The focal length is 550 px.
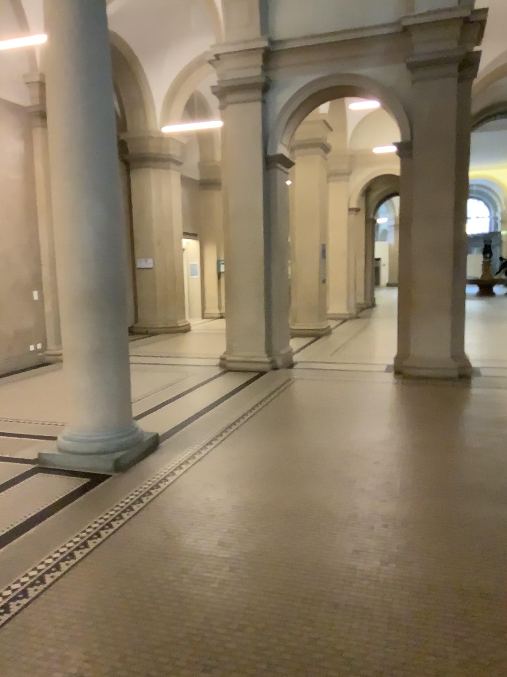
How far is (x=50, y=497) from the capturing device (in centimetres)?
379

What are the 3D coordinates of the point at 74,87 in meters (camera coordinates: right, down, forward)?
(-1.36, -1.85, 4.22)

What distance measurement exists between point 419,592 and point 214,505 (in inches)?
56.7

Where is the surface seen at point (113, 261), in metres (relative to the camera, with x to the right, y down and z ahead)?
(-1.10, -0.55, 4.38)

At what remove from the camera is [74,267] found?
4367 millimetres

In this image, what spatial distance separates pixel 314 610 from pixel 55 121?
3858 millimetres

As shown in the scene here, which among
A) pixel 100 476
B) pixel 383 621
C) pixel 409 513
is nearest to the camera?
pixel 383 621

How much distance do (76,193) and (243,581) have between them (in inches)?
121

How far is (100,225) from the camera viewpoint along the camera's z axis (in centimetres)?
432

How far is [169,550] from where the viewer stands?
3.06 meters

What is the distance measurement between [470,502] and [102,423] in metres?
2.81

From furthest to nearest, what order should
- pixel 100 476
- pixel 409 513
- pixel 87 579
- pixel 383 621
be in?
1. pixel 100 476
2. pixel 409 513
3. pixel 87 579
4. pixel 383 621

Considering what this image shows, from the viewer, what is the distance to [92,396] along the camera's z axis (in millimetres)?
4484

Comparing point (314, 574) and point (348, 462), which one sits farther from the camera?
point (348, 462)

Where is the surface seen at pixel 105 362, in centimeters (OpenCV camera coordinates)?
(-117, 25, 444)

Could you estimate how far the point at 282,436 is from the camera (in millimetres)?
4973

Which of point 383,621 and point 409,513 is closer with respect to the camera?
point 383,621

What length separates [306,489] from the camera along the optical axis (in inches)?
151

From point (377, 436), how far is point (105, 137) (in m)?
3.35

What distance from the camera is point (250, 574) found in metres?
2.81

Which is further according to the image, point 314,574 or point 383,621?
point 314,574

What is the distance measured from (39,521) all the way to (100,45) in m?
3.41

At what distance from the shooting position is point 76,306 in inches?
174
